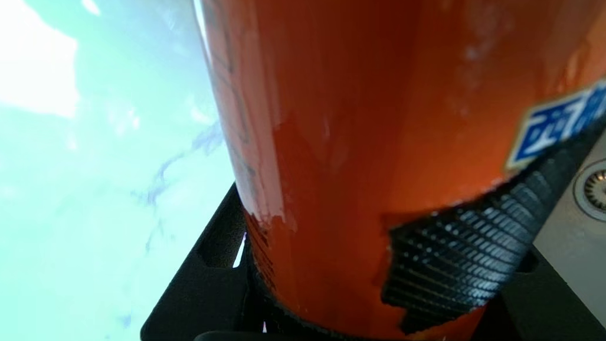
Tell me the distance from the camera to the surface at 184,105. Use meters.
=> 0.451 metres.
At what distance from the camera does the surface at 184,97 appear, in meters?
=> 0.446 metres.
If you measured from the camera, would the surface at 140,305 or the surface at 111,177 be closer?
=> The surface at 111,177.
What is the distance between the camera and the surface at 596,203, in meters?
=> 0.615 metres.
